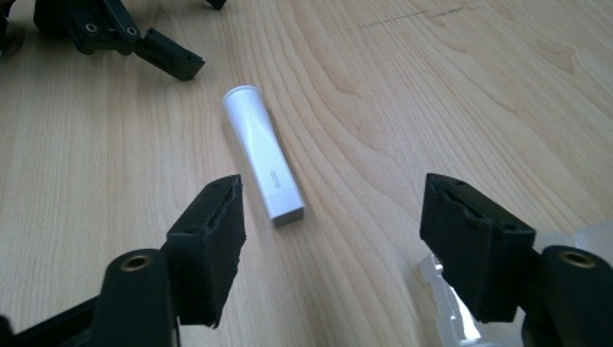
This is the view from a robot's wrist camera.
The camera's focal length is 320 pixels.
<question>What's the depth to the tube @ 263,155? A rough figure will do. Tell me briefly.</question>
<answer>Estimated at 18 centimetres.</answer>
<question>How far back from the lens is the spot at 421,120? A rough figure will do. Tell me briefly.</question>
<answer>Its depth is about 21 centimetres.</answer>
<question>Tell me which of the spot at 16,256 and the spot at 532,78 sits nearer to the lens. Tell me briefly.</question>
<answer>The spot at 16,256 is in front.</answer>
<question>Measure the straight-line distance from the tube @ 263,155 to the spot at 592,311. A rough figure will do. Tell me briefly.</question>
<answer>I'd say 15 centimetres.</answer>
